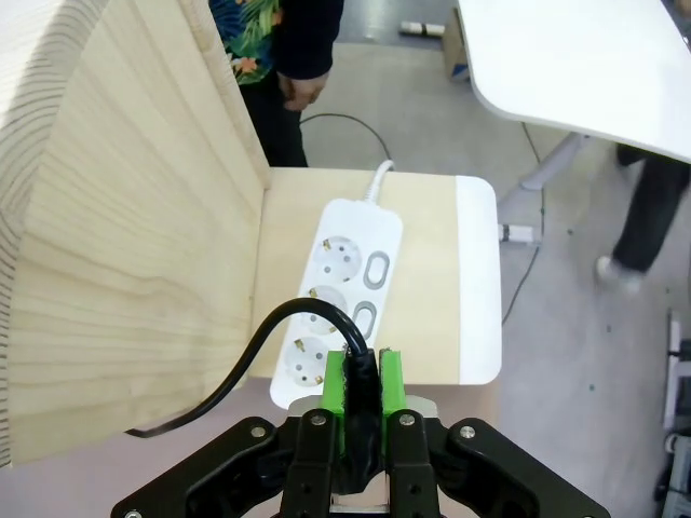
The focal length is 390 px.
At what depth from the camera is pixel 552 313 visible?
129.3cm

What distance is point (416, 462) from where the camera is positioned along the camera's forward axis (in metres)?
0.08

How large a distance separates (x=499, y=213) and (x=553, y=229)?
412mm

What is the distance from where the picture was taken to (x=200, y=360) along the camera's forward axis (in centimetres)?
21.2

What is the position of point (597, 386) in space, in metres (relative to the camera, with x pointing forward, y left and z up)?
(1.237, -0.961, -0.455)

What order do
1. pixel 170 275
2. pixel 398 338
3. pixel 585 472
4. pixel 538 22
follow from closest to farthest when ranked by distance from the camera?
pixel 170 275
pixel 398 338
pixel 538 22
pixel 585 472

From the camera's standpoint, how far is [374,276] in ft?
1.01

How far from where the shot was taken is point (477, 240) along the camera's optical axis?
35.5cm

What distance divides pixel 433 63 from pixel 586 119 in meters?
1.24

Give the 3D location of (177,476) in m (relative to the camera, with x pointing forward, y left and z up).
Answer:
(0.079, 0.041, -0.050)

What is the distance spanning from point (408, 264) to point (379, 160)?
3.682 feet

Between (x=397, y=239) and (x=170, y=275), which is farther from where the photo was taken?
(x=397, y=239)

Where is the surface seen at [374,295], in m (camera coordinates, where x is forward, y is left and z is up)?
(0.306, -0.022, -0.021)

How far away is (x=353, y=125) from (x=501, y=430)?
123.8cm

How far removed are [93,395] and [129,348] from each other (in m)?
0.03

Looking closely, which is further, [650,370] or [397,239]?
[650,370]

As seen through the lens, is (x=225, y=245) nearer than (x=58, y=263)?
No

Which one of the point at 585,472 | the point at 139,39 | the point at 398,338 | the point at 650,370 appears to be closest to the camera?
the point at 139,39

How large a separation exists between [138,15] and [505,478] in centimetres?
18.3

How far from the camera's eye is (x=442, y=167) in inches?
55.00

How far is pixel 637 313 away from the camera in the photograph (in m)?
1.30

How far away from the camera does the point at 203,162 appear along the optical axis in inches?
7.82

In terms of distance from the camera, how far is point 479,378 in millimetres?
330
